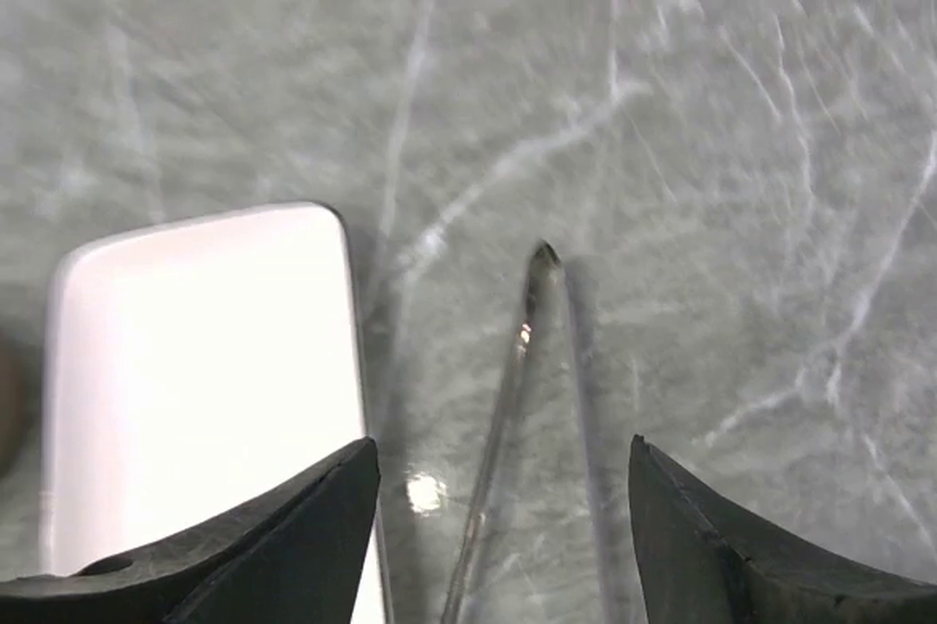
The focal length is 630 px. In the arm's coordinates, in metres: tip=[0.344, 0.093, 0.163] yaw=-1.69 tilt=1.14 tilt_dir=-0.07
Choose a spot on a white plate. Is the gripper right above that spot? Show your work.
White plate: pixel (203, 374)
Spot straight below the gripper: (547, 501)
Gap right in the image ≈ -0.174 m
Gap up in the image ≈ 0.063 m
Image right, in the arm's axes = (cos(yaw), sin(yaw)) = (cos(-1.69), sin(-1.69)) = (-0.119, -0.993)
Image up, in the arm's axes = (-sin(yaw), cos(yaw)) = (0.993, -0.119)
Move = gap right × image right + gap up × image up = -0.174 × (-0.119, -0.993) + 0.063 × (0.993, -0.119) = (0.083, 0.165) m
Target = tip + move = (0.344, 0.093) + (0.083, 0.165) = (0.427, 0.258) m
Distance to move = √(0.083² + 0.165²) = 0.185 m
Lined up (within 0.02 m)? 0.185 ≥ 0.02, so no
